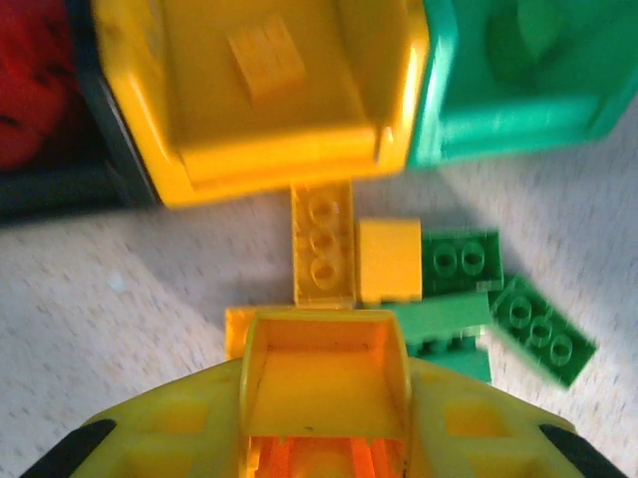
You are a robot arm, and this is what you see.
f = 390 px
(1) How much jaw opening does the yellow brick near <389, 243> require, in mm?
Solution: 32 mm
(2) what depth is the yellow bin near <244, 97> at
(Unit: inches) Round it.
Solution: 9 in
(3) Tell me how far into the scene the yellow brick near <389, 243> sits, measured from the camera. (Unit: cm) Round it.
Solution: 19 cm
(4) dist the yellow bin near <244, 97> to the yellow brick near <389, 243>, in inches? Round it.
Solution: 4 in
